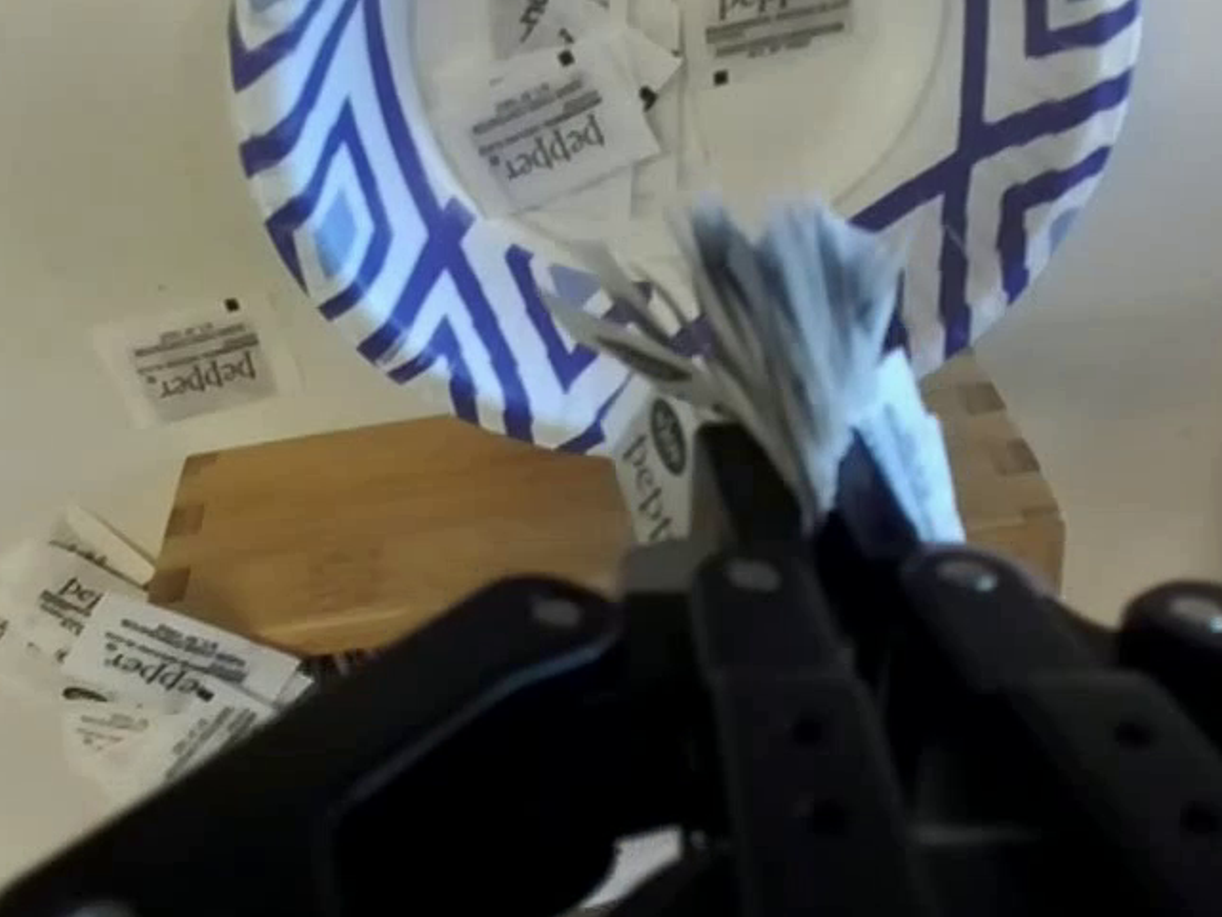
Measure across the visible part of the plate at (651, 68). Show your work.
Actual size ~ 14.8 cm
Edges: (231, 68), (1131, 68)
Apparent size = 1131 - 231 = 900 px
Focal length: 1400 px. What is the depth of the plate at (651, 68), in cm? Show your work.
Depth = focal length * actual size / apparent size = 1400 * 14.8 / 900 = 23.0 cm
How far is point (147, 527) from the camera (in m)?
0.325
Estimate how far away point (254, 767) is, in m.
0.100
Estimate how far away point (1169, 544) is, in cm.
34.4
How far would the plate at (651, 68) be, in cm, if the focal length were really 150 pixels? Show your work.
Depth = focal length * actual size / apparent size = 150 * 14.8 / 900 = 2.5 cm
